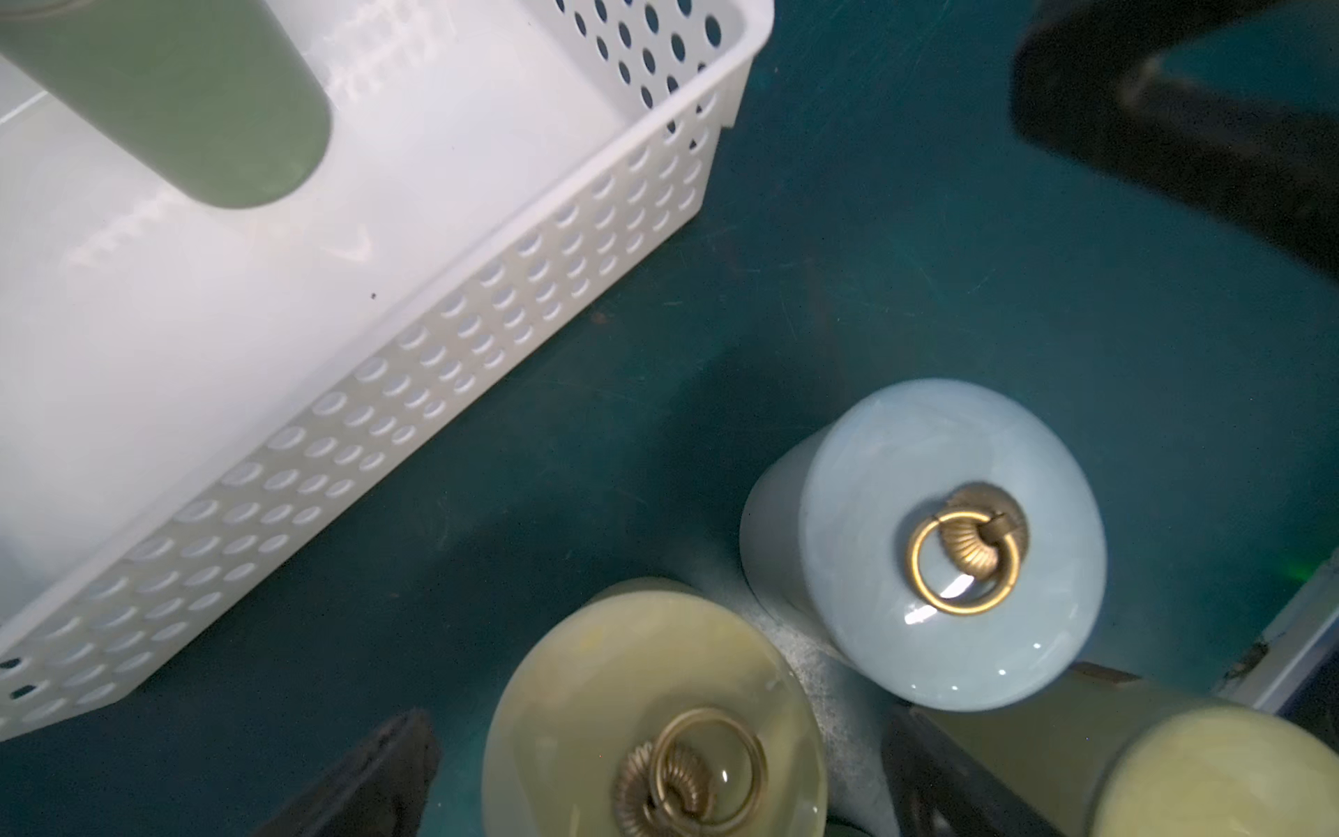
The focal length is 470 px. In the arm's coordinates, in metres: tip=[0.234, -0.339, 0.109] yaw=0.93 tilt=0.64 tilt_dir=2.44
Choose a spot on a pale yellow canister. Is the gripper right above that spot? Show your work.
Pale yellow canister: pixel (637, 681)
Spot straight below the gripper: (659, 710)
Gap right in the image: about -0.005 m
Gap up in the image: about 0.005 m
Image right, in the arm's axes = (cos(yaw), sin(yaw)) = (cos(0.93), sin(0.93)) = (0.598, 0.802)
Image up, in the arm's axes = (-sin(yaw), cos(yaw)) = (-0.802, 0.598)
Move = gap right * image right + gap up * image up = -0.005 * (0.598, 0.802) + 0.005 * (-0.802, 0.598) = (-0.007, -0.001) m
Goal = tip + move = (0.234, -0.339) + (-0.007, -0.001) = (0.227, -0.340) m
Distance to move = sqrt((-0.007)^2 + (-0.001)^2) = 0.007 m
Lined up (within 0.02 m)? 0.007 < 0.02, so yes
